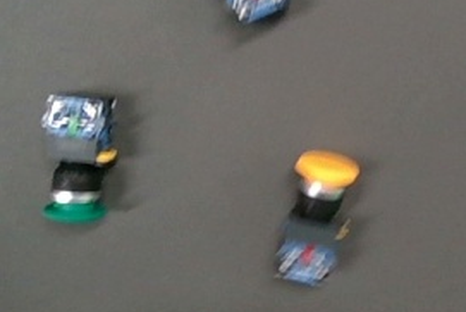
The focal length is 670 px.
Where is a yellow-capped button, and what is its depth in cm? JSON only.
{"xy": [331, 168], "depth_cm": 41.9}
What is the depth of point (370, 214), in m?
0.451
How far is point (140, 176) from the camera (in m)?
0.441
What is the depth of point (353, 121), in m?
0.438
